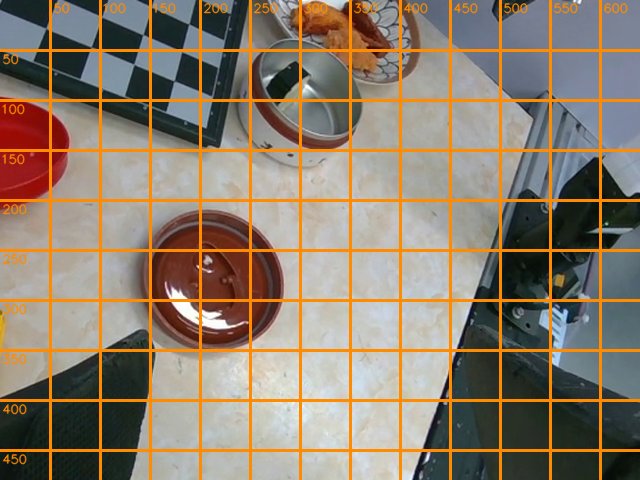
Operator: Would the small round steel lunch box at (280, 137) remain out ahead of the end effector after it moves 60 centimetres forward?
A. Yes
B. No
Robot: B
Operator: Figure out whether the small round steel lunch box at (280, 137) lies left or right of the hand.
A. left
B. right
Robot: A
